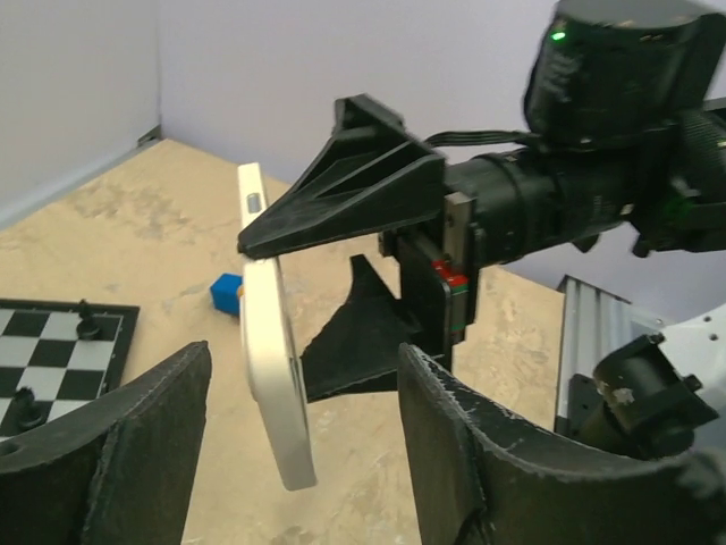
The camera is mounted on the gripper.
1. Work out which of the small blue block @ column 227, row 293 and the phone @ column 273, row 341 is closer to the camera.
phone
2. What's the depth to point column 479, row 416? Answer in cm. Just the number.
9.3
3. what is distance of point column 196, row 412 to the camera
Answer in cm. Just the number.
12.7
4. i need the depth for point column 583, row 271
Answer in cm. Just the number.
75.0
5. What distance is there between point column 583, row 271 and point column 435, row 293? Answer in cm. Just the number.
60.3
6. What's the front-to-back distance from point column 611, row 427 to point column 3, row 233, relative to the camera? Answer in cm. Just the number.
10.1
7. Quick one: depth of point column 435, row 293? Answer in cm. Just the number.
22.5
